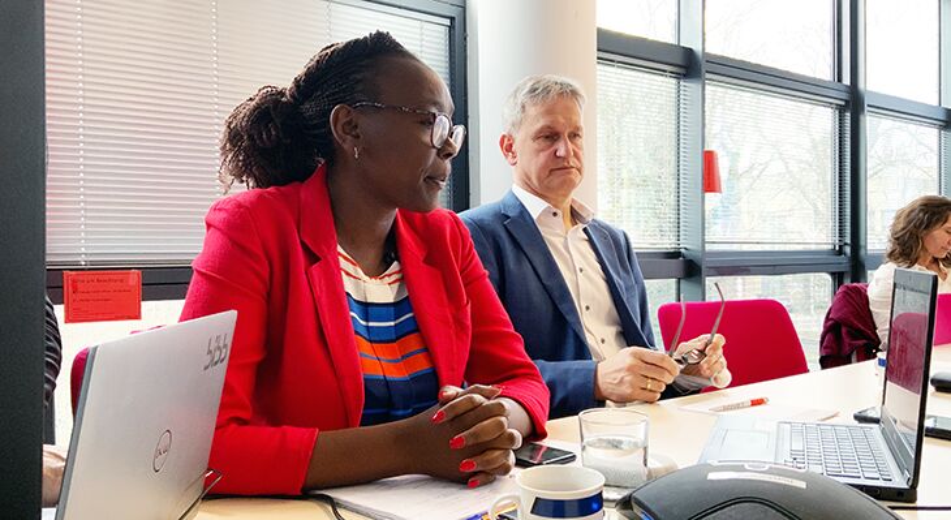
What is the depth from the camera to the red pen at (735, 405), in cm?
164.0
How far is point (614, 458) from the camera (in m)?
1.054
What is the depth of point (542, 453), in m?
1.184
